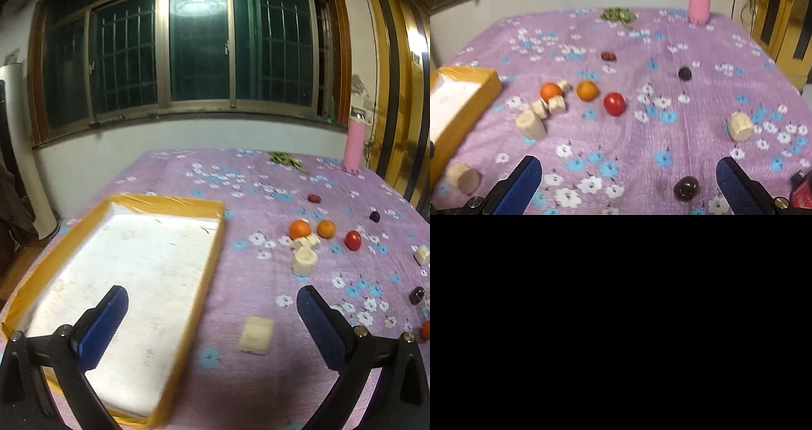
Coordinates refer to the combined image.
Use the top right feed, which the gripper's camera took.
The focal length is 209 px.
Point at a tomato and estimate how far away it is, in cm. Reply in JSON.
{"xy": [614, 104], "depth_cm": 27.6}
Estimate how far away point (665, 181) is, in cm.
20.8
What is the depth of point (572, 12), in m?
0.665
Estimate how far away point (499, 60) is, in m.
0.425
